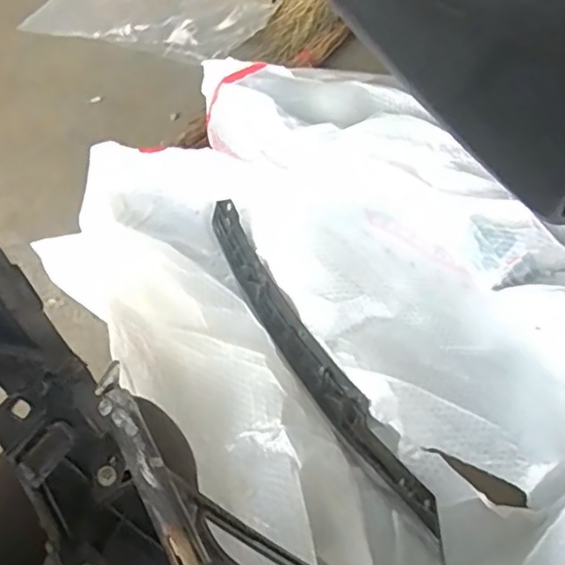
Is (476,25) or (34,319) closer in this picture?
(34,319)

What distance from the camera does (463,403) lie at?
0.79 metres

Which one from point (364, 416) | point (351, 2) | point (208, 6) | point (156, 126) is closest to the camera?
point (351, 2)

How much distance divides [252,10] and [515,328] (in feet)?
3.29

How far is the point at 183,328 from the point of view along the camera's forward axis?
2.734 feet

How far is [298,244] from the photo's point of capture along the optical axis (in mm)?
958

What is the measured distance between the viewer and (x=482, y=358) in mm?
863

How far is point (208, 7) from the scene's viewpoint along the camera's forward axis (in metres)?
1.42

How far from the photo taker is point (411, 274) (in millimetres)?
961

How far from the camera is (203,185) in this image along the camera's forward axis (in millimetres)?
1004

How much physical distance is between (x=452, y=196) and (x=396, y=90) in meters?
0.31

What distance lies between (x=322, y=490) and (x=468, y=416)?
0.21 m

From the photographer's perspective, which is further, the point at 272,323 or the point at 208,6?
the point at 208,6

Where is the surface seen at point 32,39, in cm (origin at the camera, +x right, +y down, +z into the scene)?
(-60.2, -58.3, 143.7)

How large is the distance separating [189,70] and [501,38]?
898mm

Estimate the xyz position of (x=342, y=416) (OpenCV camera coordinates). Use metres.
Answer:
(0.081, 0.180, 0.812)

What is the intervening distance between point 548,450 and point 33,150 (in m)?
0.97

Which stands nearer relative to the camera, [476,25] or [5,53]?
[476,25]

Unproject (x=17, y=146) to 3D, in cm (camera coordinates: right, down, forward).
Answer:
(-50.9, -26.2, 115.0)

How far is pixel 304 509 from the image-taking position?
2.266ft

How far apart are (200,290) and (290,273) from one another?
0.480 ft

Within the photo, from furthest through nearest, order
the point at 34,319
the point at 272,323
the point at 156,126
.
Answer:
the point at 156,126, the point at 272,323, the point at 34,319

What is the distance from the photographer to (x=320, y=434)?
2.535ft
